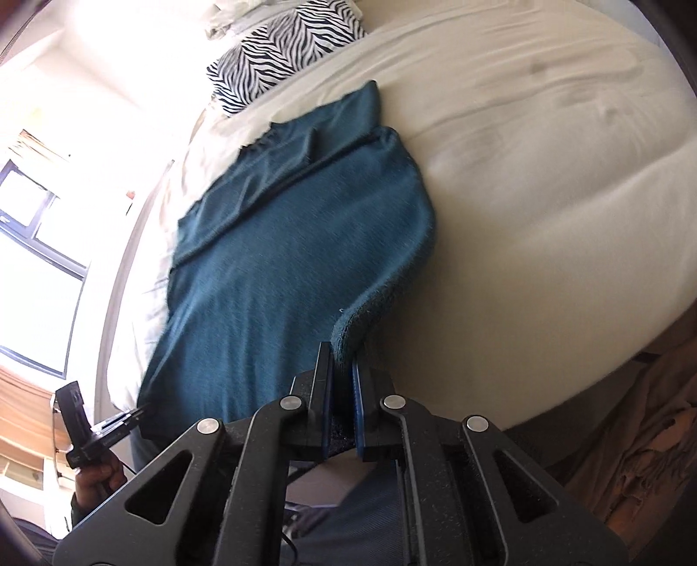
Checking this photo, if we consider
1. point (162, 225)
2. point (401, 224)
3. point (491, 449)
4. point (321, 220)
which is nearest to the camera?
point (491, 449)

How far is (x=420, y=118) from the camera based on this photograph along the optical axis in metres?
0.289

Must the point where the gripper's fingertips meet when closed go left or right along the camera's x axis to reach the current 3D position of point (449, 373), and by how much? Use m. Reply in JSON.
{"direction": "right", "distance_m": 0.076}

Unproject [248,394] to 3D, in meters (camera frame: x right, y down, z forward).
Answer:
(-0.103, 0.123, 0.258)

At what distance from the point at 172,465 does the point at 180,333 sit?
39.9cm

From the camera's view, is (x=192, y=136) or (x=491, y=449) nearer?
(x=491, y=449)

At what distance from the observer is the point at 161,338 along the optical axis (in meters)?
0.415

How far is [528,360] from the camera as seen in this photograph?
0.495 ft

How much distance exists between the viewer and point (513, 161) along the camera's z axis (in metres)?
0.205

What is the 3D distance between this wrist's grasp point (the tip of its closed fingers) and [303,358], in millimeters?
123

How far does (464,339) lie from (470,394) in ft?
0.137

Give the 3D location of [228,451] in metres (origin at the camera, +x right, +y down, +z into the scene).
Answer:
(-0.033, 0.049, 0.061)

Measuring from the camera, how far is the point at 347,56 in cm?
51.7

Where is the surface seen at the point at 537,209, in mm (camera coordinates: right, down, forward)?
(162, -59, 180)

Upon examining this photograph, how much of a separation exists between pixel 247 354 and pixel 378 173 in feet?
0.823

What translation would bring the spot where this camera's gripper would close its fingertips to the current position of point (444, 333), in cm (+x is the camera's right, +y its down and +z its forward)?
(7.4, 0.4, 6.3)

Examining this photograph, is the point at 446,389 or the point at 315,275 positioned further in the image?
the point at 315,275

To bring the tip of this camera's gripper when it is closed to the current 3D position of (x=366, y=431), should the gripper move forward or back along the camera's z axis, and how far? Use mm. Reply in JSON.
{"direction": "back", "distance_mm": 59}

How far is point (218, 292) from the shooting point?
0.358 m

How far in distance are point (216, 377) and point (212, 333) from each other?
64 millimetres

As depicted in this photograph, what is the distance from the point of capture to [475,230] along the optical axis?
207mm

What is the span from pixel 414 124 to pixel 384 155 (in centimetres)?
6.7

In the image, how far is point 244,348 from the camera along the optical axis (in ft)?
0.945

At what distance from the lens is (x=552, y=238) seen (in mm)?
166

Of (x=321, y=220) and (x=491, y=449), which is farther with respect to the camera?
(x=321, y=220)

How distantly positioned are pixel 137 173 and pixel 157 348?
229.8cm

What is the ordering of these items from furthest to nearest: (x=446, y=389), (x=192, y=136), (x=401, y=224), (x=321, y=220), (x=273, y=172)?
(x=192, y=136) → (x=273, y=172) → (x=321, y=220) → (x=401, y=224) → (x=446, y=389)
